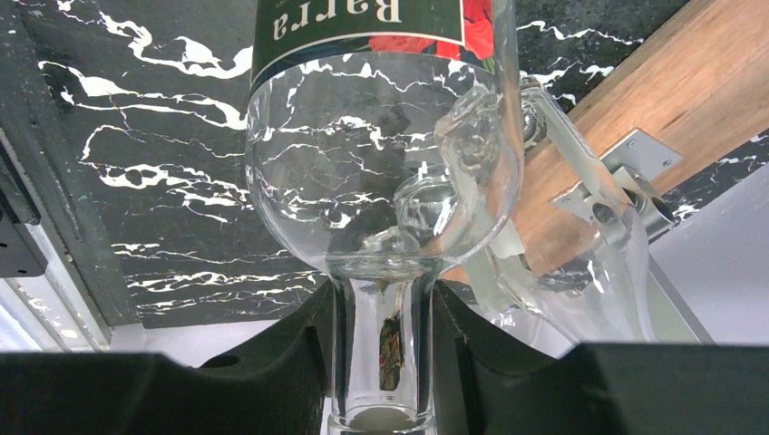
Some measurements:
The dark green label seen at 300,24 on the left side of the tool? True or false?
true
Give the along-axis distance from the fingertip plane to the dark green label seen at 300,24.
0.8 in
